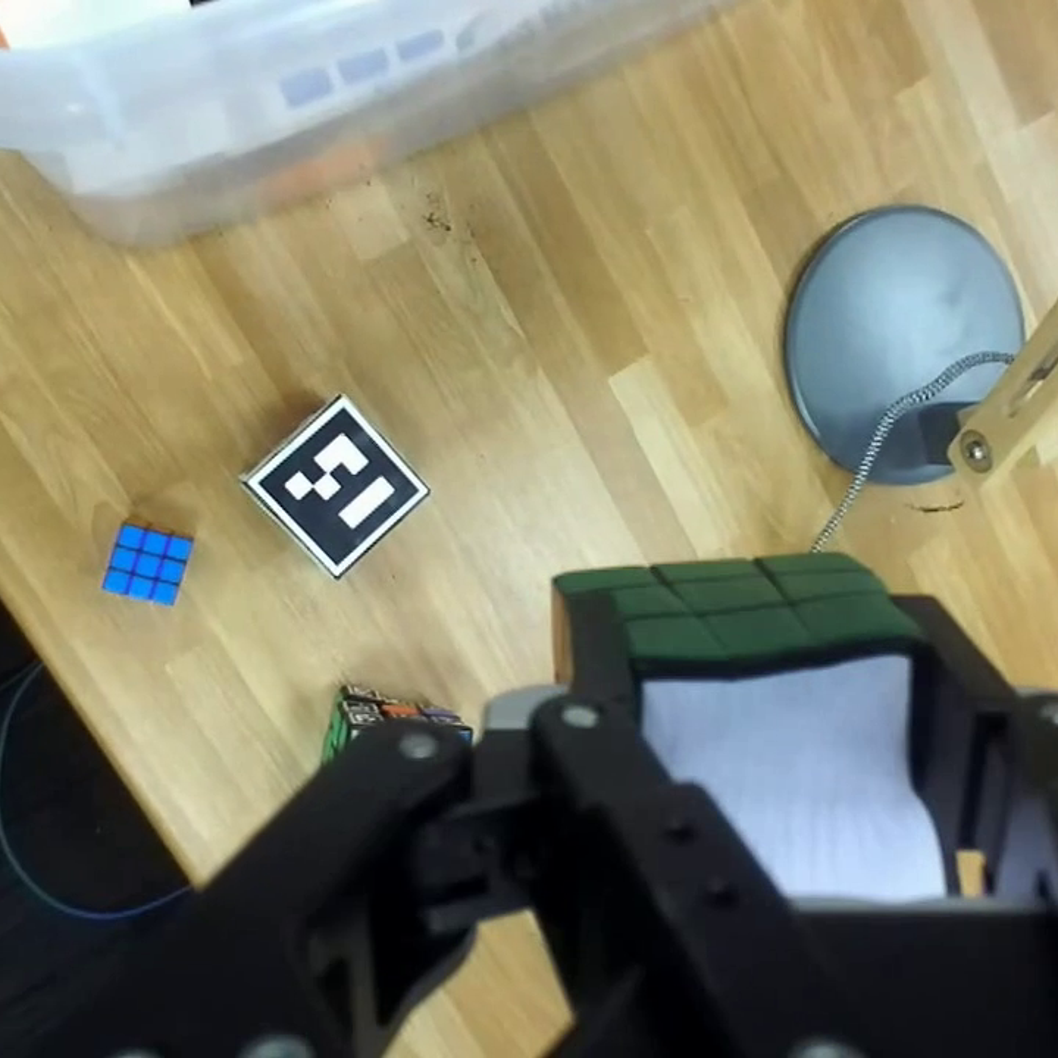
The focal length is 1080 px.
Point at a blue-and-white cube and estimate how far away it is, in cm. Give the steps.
Pixel: (149, 560)
Edge pixels: (111, 554), (184, 574)
Apparent size = sqrt((184 - 111)^2 + (574 - 554)^2) = 76 px
True size: about 3.0 cm
Distance from the camera = focal length * true size / apparent size = 1080 * 3.0 / 76 = 42.6 cm
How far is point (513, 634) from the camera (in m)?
0.53
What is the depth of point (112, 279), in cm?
46.5
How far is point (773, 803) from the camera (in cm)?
14.8
